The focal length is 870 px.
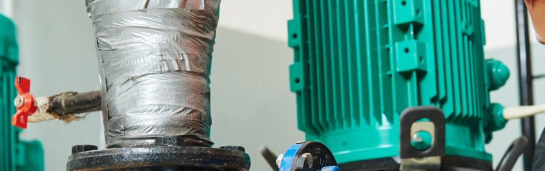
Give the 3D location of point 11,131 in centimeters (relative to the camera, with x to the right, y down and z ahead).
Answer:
(-65, 11, 233)

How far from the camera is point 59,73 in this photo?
312 centimetres

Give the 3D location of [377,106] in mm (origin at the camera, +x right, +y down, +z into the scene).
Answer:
(178, 36, 1470)

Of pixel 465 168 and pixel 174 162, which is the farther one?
pixel 465 168

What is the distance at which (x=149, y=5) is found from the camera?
1.13m

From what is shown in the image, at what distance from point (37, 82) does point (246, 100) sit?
841mm

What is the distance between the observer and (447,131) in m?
1.47

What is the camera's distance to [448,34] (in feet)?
4.90

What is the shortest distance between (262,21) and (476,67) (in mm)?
2302

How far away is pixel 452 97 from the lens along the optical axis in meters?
1.47

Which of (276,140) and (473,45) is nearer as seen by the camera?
(473,45)

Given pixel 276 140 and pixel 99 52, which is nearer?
pixel 99 52

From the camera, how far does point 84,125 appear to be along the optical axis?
3.11 m

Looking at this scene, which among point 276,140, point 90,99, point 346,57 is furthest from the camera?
point 276,140

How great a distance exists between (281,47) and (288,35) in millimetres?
2275

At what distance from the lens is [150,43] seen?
1127 mm

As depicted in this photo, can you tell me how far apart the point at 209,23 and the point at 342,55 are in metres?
0.39

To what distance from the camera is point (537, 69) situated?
418 centimetres

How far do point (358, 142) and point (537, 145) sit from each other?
314mm

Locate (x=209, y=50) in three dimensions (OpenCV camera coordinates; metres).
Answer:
(-0.08, -0.05, 1.21)

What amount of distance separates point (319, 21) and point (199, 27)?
44cm

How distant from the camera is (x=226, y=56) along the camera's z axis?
351 centimetres

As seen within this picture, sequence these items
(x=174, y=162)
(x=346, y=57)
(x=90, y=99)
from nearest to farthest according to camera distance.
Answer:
(x=174, y=162)
(x=90, y=99)
(x=346, y=57)
